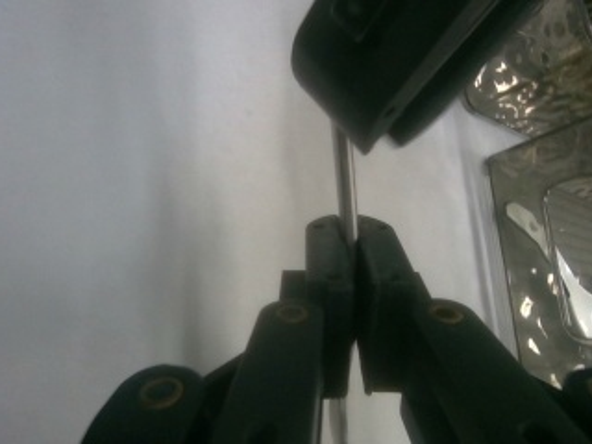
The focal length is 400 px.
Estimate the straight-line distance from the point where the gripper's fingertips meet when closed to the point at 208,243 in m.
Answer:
0.048

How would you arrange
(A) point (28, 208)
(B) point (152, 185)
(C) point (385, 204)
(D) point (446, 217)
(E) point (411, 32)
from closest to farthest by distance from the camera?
1. (E) point (411, 32)
2. (A) point (28, 208)
3. (B) point (152, 185)
4. (C) point (385, 204)
5. (D) point (446, 217)

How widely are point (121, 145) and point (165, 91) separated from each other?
0.027 metres

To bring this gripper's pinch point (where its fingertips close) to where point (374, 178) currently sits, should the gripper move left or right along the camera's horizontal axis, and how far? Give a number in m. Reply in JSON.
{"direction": "right", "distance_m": 0.025}

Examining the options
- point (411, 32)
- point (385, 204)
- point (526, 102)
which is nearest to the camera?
point (411, 32)

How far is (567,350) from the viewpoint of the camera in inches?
7.81

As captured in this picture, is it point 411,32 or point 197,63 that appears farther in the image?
point 197,63

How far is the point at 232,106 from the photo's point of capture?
0.156m

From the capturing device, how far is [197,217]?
0.446 ft

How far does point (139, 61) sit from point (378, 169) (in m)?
0.113

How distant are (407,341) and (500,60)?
22.9 cm

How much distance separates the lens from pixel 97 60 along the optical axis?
131 millimetres

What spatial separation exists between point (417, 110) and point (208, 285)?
89 mm

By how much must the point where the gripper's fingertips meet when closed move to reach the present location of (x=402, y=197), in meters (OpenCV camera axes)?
(0.040, -0.019, 0.087)

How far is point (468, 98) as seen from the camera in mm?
255

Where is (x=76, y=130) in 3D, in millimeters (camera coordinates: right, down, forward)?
(-65, -27, 122)

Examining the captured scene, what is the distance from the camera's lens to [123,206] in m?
0.124

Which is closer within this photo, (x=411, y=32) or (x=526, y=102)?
(x=411, y=32)

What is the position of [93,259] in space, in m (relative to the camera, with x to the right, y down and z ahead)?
(-0.057, 0.011, 0.115)

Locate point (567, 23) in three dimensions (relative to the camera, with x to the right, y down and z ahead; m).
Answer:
(0.143, -0.105, 0.205)

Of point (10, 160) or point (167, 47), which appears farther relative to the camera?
point (167, 47)

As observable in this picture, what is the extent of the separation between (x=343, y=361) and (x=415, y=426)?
1.7cm

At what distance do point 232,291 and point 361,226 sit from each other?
0.059 metres

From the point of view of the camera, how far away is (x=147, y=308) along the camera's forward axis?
0.393ft

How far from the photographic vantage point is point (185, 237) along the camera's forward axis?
0.433 feet

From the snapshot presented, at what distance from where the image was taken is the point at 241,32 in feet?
0.551

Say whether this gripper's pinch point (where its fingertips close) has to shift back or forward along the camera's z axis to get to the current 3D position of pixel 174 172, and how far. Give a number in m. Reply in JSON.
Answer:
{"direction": "forward", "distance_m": 0.024}
